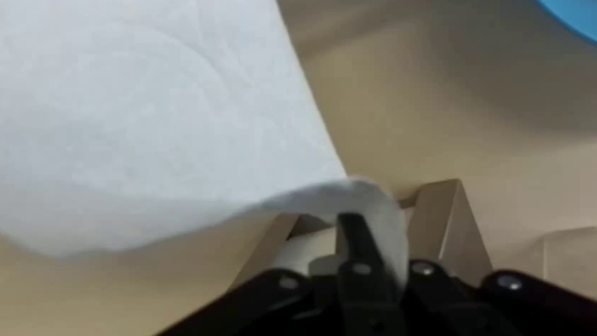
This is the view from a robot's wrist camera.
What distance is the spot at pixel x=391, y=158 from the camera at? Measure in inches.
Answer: around 13.4 inches
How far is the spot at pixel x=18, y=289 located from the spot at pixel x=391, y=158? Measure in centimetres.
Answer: around 52.2 centimetres
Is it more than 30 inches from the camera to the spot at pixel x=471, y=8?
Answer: no
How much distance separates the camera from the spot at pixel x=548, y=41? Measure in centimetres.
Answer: around 27.3 centimetres
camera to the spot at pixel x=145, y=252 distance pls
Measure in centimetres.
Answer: around 48.9 centimetres
